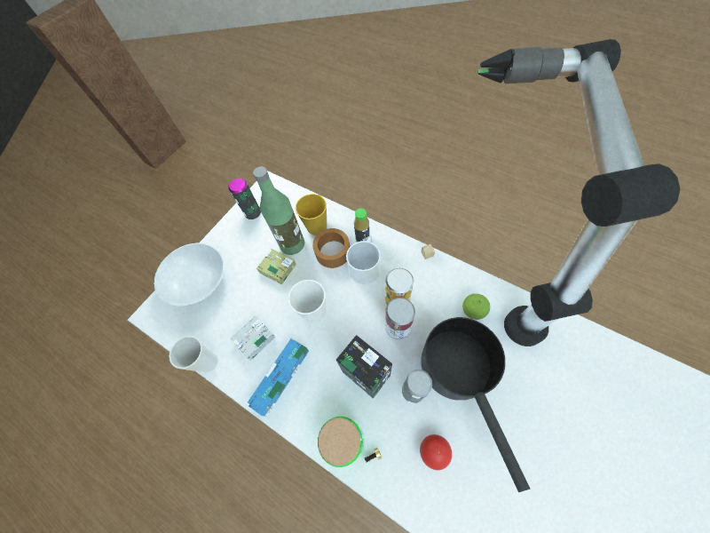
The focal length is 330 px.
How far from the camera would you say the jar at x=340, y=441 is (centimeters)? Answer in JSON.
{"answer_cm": 63.7}
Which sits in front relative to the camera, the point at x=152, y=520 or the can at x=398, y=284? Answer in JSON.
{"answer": "can at x=398, y=284"}
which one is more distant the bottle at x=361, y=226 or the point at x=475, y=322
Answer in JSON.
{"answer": "bottle at x=361, y=226"}
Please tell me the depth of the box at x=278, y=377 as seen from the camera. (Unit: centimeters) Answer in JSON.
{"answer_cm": 77.7}
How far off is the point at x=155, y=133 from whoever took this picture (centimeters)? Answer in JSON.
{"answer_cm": 200.6}
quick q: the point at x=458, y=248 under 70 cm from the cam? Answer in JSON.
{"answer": false}
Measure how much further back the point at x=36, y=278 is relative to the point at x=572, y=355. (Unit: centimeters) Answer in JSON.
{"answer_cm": 99.6}
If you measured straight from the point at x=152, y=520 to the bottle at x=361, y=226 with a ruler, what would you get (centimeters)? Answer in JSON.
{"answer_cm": 137.0}
